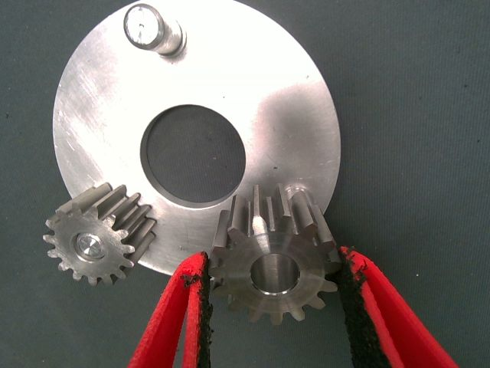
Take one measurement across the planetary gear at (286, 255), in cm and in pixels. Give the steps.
Real size ≈ 3.9 cm
Edges: (213, 243), (341, 265)
Apparent size = √((341 − 213)² + (265 − 243)²) = 130 px
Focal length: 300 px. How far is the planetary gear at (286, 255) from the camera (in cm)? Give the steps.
Depth = focal length × real size ÷ apparent size = 300 × 3.9 ÷ 130 = 9.0 cm
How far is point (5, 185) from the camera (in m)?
0.157
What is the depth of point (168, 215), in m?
0.148
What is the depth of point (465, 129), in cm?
13.1
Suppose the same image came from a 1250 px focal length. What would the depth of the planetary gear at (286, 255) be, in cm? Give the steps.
Depth = focal length × real size ÷ apparent size = 1250 × 3.9 ÷ 130 = 37.5 cm
